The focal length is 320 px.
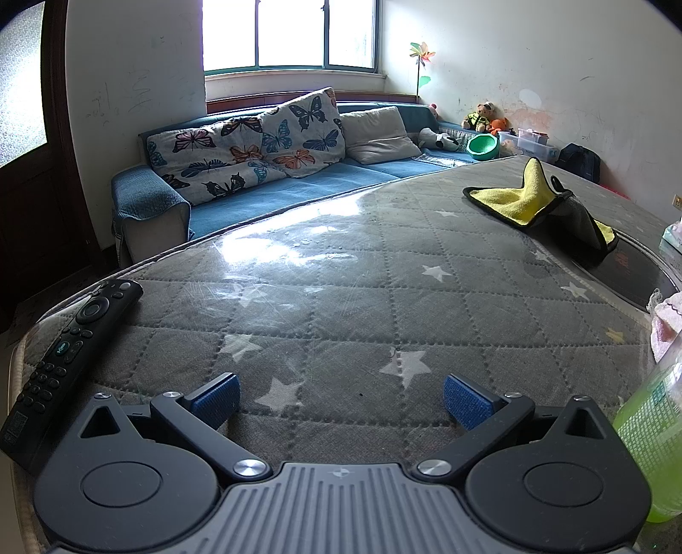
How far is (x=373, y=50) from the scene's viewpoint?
8.280ft

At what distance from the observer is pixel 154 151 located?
1156mm

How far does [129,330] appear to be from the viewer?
186mm

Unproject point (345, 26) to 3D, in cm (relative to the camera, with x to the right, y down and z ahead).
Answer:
(3.4, -262.9, 222.3)

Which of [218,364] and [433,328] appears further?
[433,328]

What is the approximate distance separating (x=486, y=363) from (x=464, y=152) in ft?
8.063

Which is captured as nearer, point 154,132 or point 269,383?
point 269,383

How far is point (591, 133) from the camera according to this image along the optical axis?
1.550 m

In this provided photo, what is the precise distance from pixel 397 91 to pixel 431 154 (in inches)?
47.76

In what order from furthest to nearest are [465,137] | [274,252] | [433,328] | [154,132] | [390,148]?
1. [465,137]
2. [390,148]
3. [154,132]
4. [274,252]
5. [433,328]

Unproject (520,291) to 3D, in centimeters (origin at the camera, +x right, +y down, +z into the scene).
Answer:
(14.4, -0.6, 22.9)

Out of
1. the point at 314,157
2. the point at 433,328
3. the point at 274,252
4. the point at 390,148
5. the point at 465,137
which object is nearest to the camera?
the point at 433,328

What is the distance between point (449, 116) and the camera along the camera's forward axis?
2409mm

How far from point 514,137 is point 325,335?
2426mm

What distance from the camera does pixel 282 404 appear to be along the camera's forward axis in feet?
0.491

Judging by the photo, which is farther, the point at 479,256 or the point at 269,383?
the point at 479,256

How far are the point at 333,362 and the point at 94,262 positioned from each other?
180.9cm

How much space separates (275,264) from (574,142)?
8.426 ft

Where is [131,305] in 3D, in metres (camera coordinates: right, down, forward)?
(-0.155, 0.005, 0.198)

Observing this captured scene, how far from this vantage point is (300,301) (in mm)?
216

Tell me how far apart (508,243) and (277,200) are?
1038mm

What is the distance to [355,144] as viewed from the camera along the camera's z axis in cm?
183.4

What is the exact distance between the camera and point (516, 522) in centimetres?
4.0
